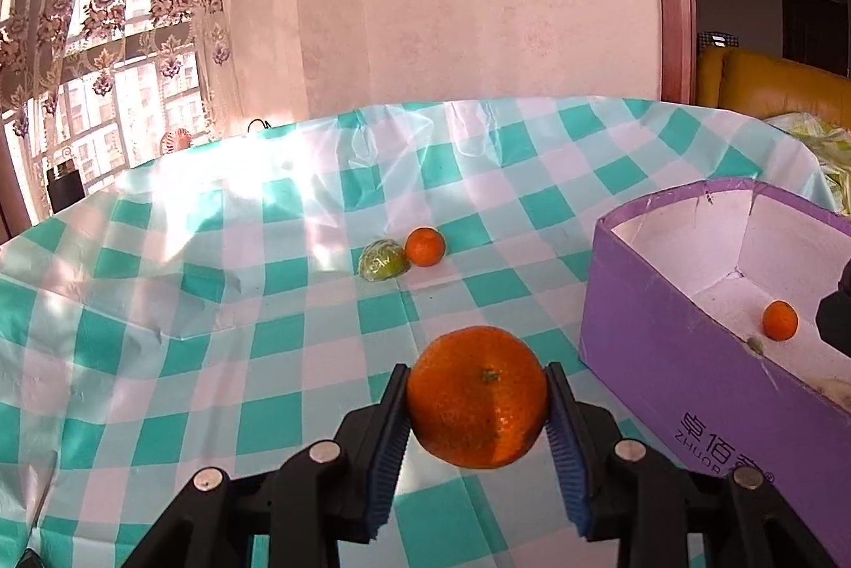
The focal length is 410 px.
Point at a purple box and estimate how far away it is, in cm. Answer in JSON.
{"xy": [686, 266], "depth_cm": 35.6}
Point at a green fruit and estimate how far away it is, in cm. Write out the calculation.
Location: (384, 260)
Opposite edges: (358, 271), (403, 251)
Size in pixels = sqrt((403 - 358)**2 + (271 - 251)**2) = 49 px
True size ~ 5.6 cm
Depth = focal length * true size / size in pixels = 410 * 5.6 / 49 = 46.9 cm
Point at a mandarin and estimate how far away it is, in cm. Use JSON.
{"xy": [475, 393], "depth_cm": 9.7}
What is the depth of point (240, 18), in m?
0.83
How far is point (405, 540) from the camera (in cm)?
19.3
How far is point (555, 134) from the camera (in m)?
0.55
